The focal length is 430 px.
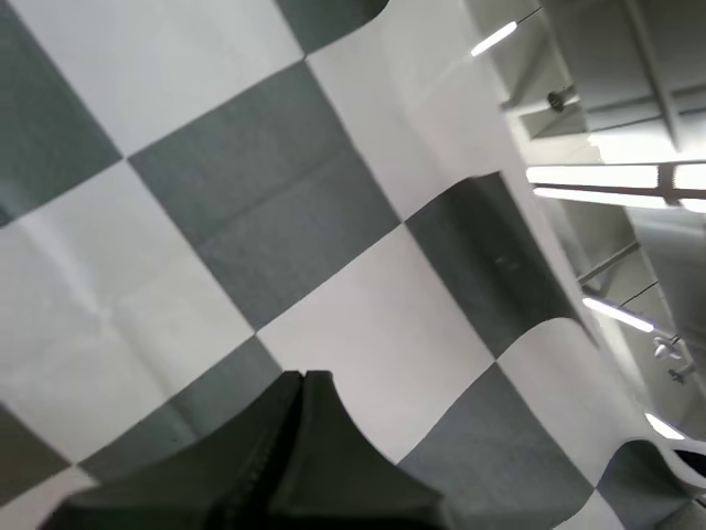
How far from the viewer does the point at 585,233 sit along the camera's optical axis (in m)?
3.221

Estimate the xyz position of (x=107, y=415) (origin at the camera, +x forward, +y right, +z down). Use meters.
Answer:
(0.300, -0.176, 0.104)

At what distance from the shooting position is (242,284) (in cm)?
32.5

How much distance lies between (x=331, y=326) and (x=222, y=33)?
233 millimetres

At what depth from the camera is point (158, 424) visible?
309mm

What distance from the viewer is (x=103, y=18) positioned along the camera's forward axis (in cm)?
27.8

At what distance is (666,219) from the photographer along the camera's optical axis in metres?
2.542

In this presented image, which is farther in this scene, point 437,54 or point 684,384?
point 684,384

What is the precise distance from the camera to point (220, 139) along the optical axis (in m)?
0.313

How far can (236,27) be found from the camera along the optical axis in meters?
0.309

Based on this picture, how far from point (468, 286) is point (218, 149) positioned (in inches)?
9.37

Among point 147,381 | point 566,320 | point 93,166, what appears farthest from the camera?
point 566,320

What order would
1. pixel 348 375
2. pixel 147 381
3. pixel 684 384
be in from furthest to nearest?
1. pixel 684 384
2. pixel 348 375
3. pixel 147 381

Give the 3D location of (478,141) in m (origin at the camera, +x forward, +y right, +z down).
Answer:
(0.376, 0.108, -0.112)

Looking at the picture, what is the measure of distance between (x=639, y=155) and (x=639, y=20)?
71.8 cm

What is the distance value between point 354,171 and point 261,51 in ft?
0.371

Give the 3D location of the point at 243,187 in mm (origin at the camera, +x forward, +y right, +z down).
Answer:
(322, -85, -62)

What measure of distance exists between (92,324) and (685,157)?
2634 mm

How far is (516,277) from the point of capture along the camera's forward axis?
15.38 inches

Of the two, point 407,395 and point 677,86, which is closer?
point 407,395

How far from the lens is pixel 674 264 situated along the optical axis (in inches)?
105.66

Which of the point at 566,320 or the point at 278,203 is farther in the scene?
the point at 566,320

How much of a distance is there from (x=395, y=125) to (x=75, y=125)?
235mm
